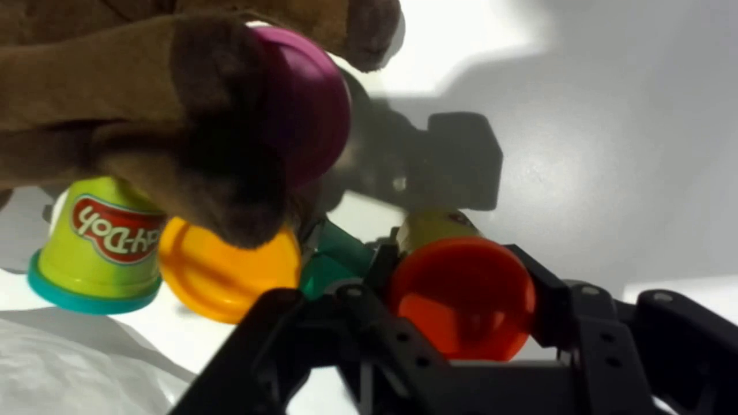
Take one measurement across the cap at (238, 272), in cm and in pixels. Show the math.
True size ~ 5.1 cm
Opposite edges: (160, 267), (299, 277)
Size in pixels = sqrt((299 - 160)**2 + (277 - 267)**2) = 139 px
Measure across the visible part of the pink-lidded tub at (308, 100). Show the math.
True size ~ 4.7 cm
Opposite edges: (298, 34), (313, 179)
Size in pixels = sqrt((313 - 298)**2 + (179 - 34)**2) = 146 px
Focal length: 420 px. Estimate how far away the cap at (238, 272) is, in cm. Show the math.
Depth = focal length * true size / size in pixels = 420 * 5.1 / 139 = 15.4 cm
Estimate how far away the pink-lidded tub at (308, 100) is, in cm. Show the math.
Depth = focal length * true size / size in pixels = 420 * 4.7 / 146 = 13.5 cm
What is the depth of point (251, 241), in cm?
12.2
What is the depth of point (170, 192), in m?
0.122
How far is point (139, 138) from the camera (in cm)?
12.7
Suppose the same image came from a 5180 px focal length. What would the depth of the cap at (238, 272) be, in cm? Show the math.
Depth = focal length * true size / size in pixels = 5180 * 5.1 / 139 = 190.1 cm
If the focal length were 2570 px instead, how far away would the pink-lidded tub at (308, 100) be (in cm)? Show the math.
Depth = focal length * true size / size in pixels = 2570 * 4.7 / 146 = 82.7 cm
